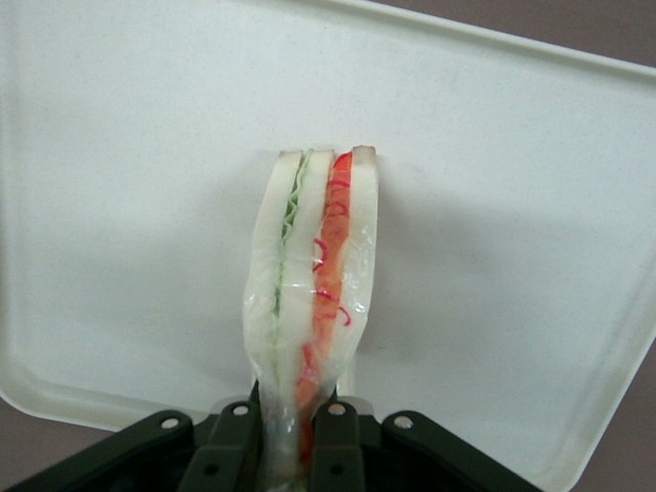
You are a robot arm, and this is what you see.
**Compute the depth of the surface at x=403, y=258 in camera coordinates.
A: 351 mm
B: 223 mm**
B

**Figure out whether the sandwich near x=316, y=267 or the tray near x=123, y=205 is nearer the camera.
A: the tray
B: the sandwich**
B

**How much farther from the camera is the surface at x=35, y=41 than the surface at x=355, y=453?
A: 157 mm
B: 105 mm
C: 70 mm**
B

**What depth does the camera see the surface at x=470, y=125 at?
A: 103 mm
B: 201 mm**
B

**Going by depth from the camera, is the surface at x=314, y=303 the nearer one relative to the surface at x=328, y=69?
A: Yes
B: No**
A

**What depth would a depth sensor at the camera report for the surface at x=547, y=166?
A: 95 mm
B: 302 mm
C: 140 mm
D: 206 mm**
D

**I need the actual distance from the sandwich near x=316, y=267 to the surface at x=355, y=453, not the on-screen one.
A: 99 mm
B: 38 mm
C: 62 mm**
C

